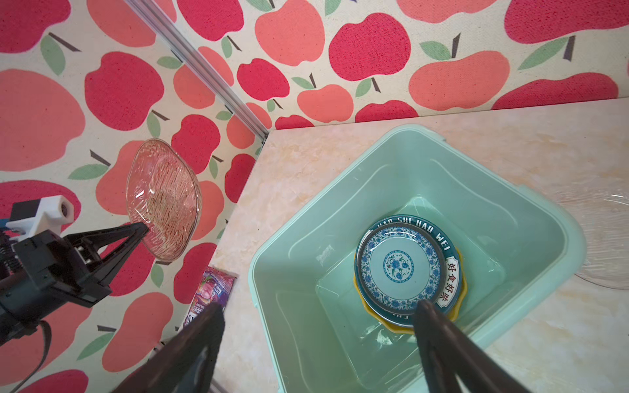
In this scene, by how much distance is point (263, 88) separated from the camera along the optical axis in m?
0.708

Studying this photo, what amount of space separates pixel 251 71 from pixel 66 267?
0.588m

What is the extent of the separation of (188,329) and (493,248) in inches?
17.00

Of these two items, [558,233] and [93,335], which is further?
[93,335]

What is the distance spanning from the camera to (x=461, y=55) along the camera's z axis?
1.453ft

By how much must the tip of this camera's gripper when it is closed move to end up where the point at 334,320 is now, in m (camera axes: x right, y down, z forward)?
(0.035, 0.204, 0.353)

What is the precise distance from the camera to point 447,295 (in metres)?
0.348

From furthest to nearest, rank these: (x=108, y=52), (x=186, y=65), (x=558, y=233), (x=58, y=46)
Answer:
(x=186, y=65) → (x=108, y=52) → (x=58, y=46) → (x=558, y=233)

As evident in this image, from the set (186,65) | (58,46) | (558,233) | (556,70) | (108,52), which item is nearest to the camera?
(558,233)

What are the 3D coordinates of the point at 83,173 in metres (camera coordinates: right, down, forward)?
(-0.531, -0.030, 0.496)

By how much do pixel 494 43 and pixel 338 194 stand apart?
1.293 feet

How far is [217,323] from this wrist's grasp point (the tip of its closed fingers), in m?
0.043

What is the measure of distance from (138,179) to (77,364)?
535 mm

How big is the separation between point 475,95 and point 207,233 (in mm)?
854

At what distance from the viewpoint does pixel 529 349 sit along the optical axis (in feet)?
1.024

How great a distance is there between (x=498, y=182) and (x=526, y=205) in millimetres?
33

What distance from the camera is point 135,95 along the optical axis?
56.5cm

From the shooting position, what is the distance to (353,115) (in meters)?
0.673

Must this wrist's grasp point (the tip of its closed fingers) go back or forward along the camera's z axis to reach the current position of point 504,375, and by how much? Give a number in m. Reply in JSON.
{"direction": "back", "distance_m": 0.038}

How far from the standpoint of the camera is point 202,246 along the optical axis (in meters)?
0.745

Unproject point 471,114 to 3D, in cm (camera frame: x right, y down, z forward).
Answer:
(35.8, -15.9, 51.3)

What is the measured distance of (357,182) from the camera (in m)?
0.381

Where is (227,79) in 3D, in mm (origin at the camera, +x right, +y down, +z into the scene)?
(-301, -336, 726)

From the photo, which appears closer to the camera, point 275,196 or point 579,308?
point 579,308

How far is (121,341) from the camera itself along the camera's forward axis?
57.8 cm

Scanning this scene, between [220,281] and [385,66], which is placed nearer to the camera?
[385,66]

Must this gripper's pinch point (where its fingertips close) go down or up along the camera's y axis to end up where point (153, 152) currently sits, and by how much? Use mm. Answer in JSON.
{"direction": "up", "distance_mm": 94}
